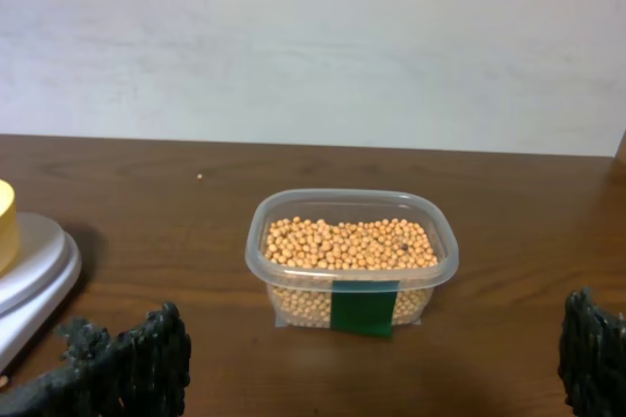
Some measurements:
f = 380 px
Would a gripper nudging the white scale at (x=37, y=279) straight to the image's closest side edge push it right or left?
left

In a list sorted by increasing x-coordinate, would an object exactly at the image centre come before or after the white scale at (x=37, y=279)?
after

